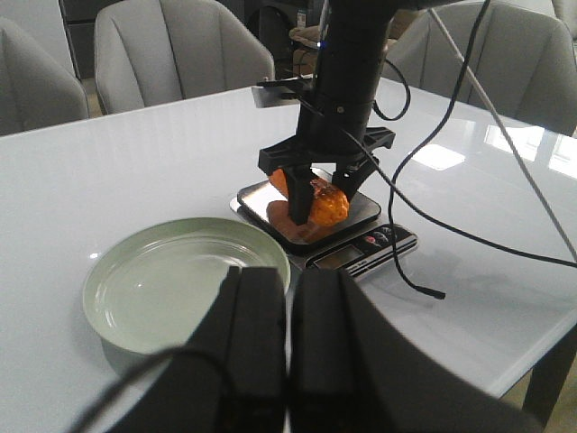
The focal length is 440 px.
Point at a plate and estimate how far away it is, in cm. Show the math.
Position in the image: (151, 289)
Edges: (91, 324), (264, 233)
Span in pixels = √((264 - 91)² + (324 - 233)²) = 195 px
True span ≈ 19.3 cm
Distance = focal length · true span / span in pixels = 440 · 19.3 / 195 = 43.5 cm
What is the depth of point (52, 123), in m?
1.00
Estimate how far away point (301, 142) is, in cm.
43.6
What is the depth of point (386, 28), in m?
0.38
